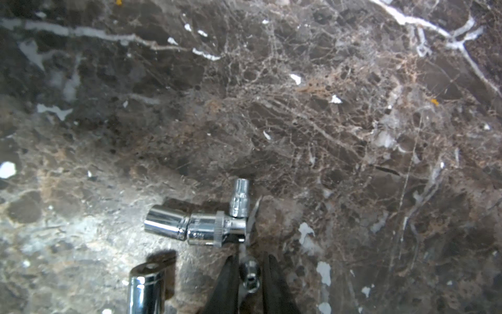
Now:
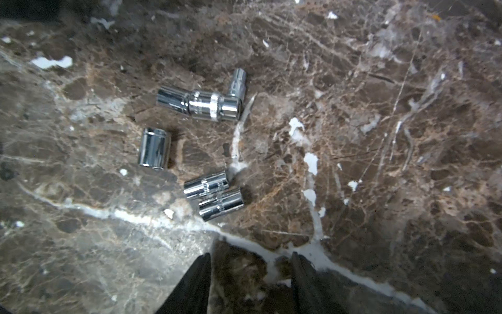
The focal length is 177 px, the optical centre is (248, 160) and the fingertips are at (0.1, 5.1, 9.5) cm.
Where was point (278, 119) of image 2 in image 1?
[286, 226]
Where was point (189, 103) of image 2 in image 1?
[188, 230]
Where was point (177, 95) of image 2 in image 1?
[171, 219]
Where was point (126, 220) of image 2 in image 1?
out of view
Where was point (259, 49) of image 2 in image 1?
[260, 143]
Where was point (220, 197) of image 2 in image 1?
out of view
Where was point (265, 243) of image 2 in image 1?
out of view
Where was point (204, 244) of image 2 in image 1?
out of view
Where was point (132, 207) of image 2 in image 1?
out of view
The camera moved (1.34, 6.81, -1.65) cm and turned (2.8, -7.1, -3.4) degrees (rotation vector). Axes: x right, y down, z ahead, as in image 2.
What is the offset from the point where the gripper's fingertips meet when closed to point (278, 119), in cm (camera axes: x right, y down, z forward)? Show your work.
Same point in image 1: (286, 226)
Lens distortion: small
Without the rotation = (286, 226) rotated by (-2.8, 7.1, 3.4) degrees = (306, 241)
Parallax in y = 241 − 119 = 122 px
Pixels from centre = 241 − 160 = 81 px
Depth = (focal length × move down − pixels from centre × move ahead) / parallax = (177 × 6.81 − 81 × (-1.65)) / 122 = (1205.37 − (-133.65)) / 122 = 1339.02 / 122 = 11.0 cm
Right of the camera ≈ 1.8 cm
Down from the camera ≈ -2.4 cm
Offset = (right, down, depth) − fingertips = (1.8, -2.4, 11.0) − (0.1, 5.1, 9.5) = (1.7, -7.5, 1.5) cm
If I closed now, would that point be between the fingertips? no
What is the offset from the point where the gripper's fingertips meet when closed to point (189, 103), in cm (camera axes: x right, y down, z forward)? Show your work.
Same point in image 1: (188, 230)
Lens distortion: small
Without the rotation = (188, 230) rotated by (-2.8, 7.1, 3.4) degrees = (206, 235)
Parallax in y = 235 − 103 = 132 px
Pixels from centre = 235 − 160 = 75 px
Depth = (focal length × move down − pixels from centre × move ahead) / parallax = (177 × 6.81 − 75 × (-1.65)) / 132 = (1205.37 − (-123.75)) / 132 = 1329.12 / 132 = 10.1 cm
Right of the camera ≈ -3.4 cm
Down from the camera ≈ -3.0 cm
Offset = (right, down, depth) − fingertips = (-3.4, -3.0, 10.1) − (0.1, 5.1, 9.5) = (-3.5, -8.1, 0.6) cm
If I closed now, would that point be between the fingertips? no
